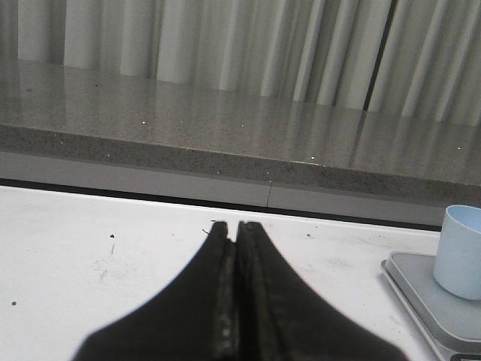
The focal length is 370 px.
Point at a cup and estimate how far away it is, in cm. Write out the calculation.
Location: (458, 257)
Edges: (457, 205), (457, 295)
Size in pixels = 295 - 205 = 90 px
Physical size: about 9.8 cm
Distance = focal length * physical size / size in pixels = 370 * 9.8 / 90 = 40.3 cm
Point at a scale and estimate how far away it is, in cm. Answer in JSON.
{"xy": [448, 319], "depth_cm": 36.9}
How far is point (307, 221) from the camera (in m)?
0.605
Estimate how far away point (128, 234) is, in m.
0.491
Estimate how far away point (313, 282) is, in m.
0.453
